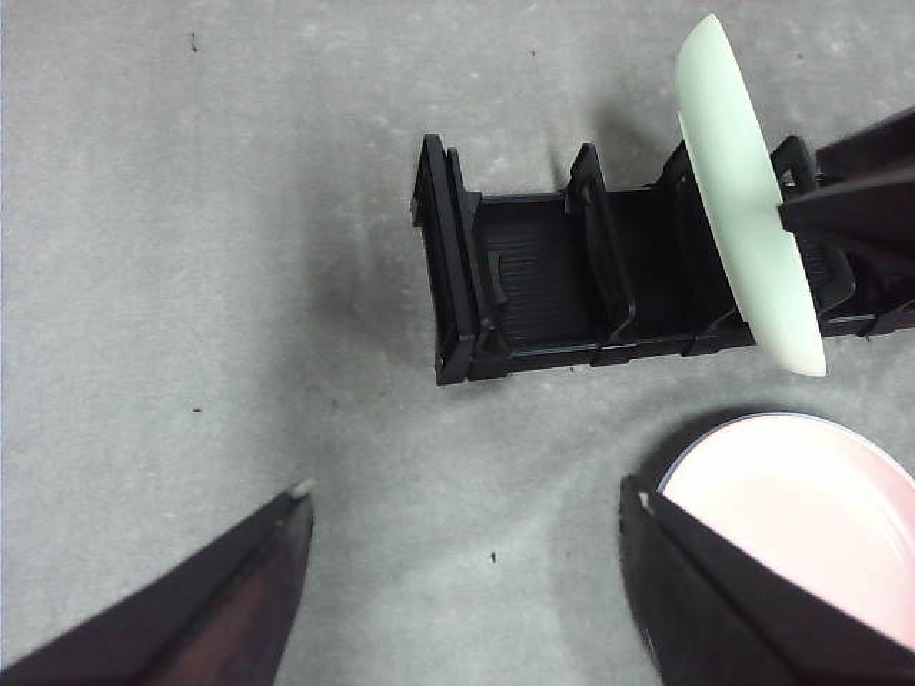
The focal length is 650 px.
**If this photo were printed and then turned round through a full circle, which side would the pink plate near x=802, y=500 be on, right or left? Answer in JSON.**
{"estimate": "right"}

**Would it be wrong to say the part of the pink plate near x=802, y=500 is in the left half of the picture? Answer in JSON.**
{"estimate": "yes"}

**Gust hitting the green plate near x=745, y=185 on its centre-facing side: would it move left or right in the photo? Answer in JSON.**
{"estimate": "right"}

